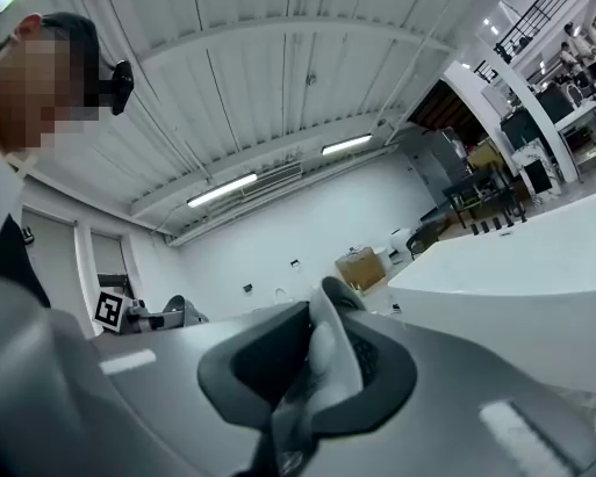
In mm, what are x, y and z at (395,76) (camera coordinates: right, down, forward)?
(1513, -2564, 1837)

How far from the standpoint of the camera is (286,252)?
3.713m

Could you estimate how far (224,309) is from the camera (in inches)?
138.75

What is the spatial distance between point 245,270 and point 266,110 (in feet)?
9.702

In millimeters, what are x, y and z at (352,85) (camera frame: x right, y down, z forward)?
(740, -2165, 1867)

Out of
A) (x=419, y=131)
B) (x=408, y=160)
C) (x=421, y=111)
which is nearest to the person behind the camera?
(x=421, y=111)

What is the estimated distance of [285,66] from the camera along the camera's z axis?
1.320 meters

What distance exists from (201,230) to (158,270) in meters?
1.140

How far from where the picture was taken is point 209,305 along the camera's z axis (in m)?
3.497

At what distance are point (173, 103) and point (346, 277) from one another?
11.773ft

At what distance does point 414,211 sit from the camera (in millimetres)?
3967

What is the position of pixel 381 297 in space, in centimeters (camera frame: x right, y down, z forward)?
(122.7, 91.0, 241.3)

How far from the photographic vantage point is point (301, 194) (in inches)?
152.99

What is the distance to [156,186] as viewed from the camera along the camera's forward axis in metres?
2.159

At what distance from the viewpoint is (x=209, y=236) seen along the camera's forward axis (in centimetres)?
366.6

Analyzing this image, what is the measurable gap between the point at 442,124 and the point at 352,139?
2.432m

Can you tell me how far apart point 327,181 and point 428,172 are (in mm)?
2946

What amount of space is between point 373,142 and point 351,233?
2.295 meters

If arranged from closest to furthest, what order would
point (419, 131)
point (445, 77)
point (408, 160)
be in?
point (445, 77), point (419, 131), point (408, 160)

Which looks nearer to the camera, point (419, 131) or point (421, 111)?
point (421, 111)

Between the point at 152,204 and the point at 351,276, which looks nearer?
the point at 152,204

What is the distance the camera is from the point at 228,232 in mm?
3698

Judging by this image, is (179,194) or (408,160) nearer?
(179,194)
